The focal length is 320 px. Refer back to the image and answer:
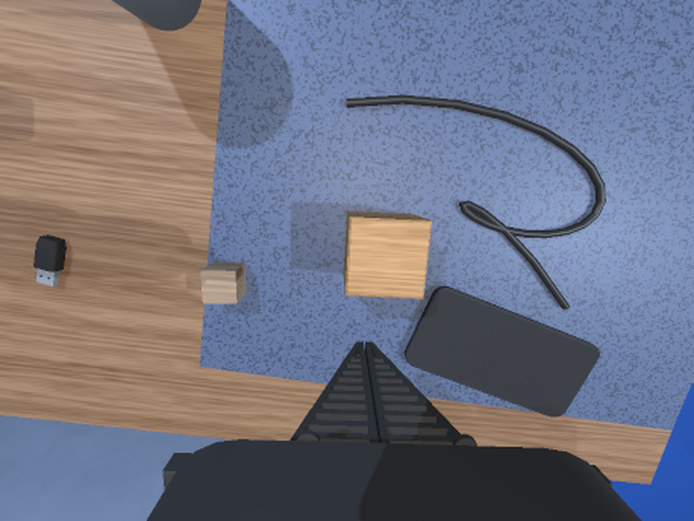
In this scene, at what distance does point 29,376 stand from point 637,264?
0.479 metres

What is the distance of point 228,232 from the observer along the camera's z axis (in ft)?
0.748

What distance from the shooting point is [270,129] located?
0.213 meters

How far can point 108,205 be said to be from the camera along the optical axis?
221 mm

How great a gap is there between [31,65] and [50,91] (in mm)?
18

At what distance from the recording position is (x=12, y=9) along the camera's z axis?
0.190m

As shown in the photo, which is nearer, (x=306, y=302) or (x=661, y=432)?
(x=306, y=302)

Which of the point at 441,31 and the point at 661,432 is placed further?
the point at 661,432

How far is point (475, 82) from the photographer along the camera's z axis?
0.693 feet

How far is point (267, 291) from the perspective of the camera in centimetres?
24.0

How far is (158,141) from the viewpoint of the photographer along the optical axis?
0.212 meters

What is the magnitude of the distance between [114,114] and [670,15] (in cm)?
36.9

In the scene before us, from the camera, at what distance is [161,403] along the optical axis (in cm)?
25.9

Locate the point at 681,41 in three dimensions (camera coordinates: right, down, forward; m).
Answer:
(0.217, -0.143, 0.210)

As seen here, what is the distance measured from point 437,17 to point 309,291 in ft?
0.665

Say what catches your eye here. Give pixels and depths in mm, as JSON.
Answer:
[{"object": "plug", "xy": [49, 259], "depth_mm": 218}, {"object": "cube", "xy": [223, 282], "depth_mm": 213}, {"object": "block", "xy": [385, 255], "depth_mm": 187}, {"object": "phone", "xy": [500, 352], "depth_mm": 249}]

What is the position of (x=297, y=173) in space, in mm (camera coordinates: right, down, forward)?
(-35, -61, 220)
